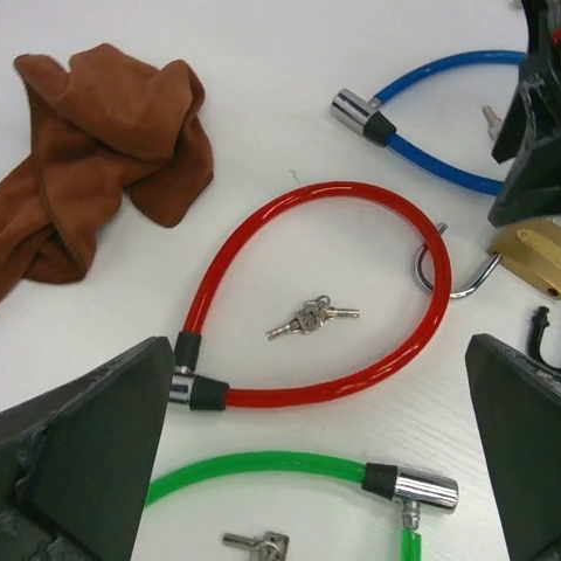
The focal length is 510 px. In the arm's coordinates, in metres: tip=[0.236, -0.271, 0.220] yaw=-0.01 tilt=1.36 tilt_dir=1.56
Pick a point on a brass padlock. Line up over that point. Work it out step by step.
Brass padlock: pixel (544, 254)
Where the gripper would land: (325, 452)
Offset right in the picture ≈ 0.169 m
Offset up in the picture ≈ 0.145 m
Picture right, in the arm's axes = (cos(yaw), sin(yaw)) = (cos(-0.01), sin(-0.01)) = (1.000, -0.010)
Picture up, in the arm's axes = (-sin(yaw), cos(yaw)) = (0.010, 1.000)
Move = offset right · picture right + offset up · picture up = 0.169 · (1.000, -0.010) + 0.145 · (0.010, 1.000) = (0.170, 0.143) m
New position = tip + move = (0.236, -0.271) + (0.170, 0.143) = (0.406, -0.128) m
Distance to move = √(0.170² + 0.143²) = 0.222 m
Already lined up (within 0.02 m)? 0.222 ≥ 0.02, so no
